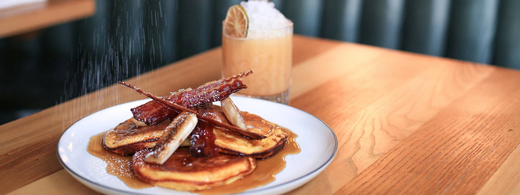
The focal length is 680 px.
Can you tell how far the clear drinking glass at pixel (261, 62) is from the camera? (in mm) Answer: It's about 840 millimeters away.
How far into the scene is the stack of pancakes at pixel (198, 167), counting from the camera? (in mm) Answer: 578 millimeters or so.
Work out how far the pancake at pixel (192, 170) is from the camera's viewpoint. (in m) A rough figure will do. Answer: The pancake at pixel (192, 170) sits about 0.57 meters away.
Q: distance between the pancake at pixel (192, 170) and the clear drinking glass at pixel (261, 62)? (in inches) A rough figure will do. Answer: That's roughly 12 inches.
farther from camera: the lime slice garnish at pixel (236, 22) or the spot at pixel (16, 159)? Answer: The lime slice garnish at pixel (236, 22) is further.
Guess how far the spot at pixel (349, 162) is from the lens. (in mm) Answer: Estimated at 661 millimeters.
